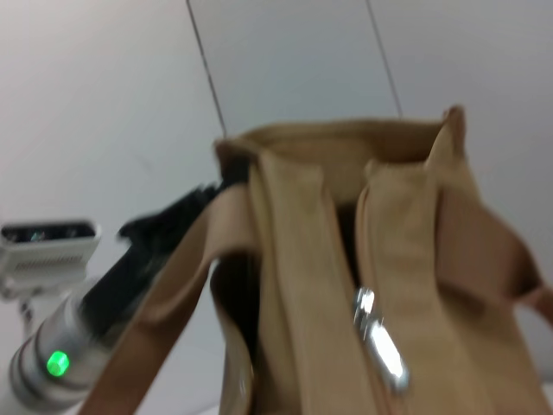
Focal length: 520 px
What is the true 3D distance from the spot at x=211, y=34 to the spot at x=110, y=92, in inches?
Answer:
About 9.1 inches apart.
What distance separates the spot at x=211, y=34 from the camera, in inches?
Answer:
Approximately 40.7 inches.
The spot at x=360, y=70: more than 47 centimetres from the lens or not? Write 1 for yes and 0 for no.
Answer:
1
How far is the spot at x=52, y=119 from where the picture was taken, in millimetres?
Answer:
Its depth is about 896 millimetres.
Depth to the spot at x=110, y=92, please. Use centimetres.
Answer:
About 95.7 centimetres from the camera.
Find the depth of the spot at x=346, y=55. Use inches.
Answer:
Estimated at 30.9 inches.
